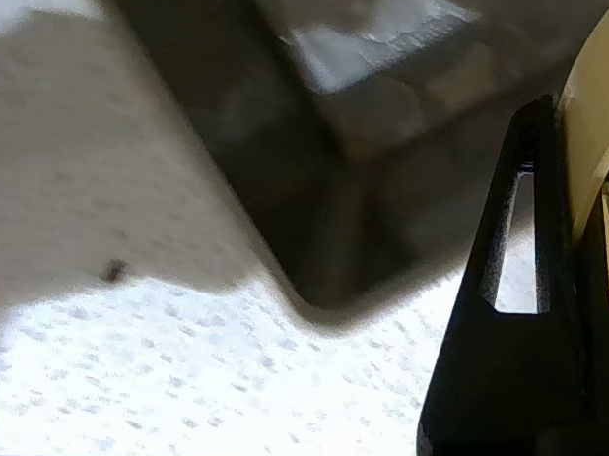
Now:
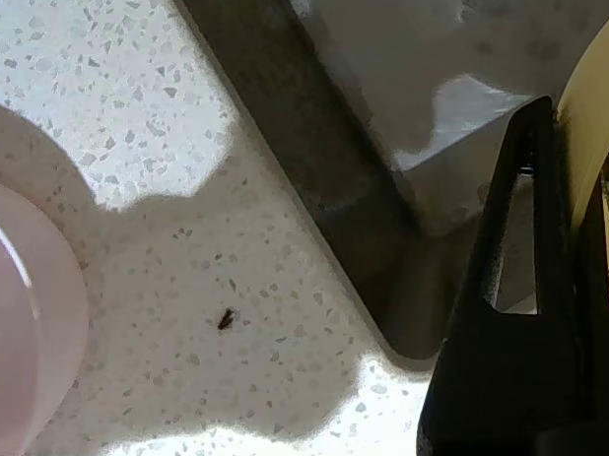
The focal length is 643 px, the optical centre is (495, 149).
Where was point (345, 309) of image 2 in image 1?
[250, 263]
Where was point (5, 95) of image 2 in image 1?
out of view
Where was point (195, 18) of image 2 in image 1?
out of view
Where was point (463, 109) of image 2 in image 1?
[392, 30]
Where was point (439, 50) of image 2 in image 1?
out of view
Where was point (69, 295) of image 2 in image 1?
out of view
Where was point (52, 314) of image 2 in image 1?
out of view
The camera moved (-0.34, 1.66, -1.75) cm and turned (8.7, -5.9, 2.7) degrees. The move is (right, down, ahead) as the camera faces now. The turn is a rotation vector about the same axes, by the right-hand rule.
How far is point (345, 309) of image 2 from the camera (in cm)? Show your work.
Same point in image 1: (250, 263)
Lens distortion: small
Corrected for the turn = (250, 263) rotated by (-8.7, 5.9, -2.7) degrees = (323, 372)
Disparity in y = 372 − 309 = 63 px
Pixels from centre = 372 − 149 = 223 px
Depth = (focal length × move down − pixels from centre × move ahead) ÷ disparity = (643 × 1.66 − 223 × (-1.75)) ÷ 63 = (1067.38 − (-390.25)) ÷ 63 = 1457.63 ÷ 63 = 23.1 cm
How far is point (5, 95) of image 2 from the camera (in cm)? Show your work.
Same point in image 1: out of view, so can't triangulate
Depth by eye ≈ 22.1 cm
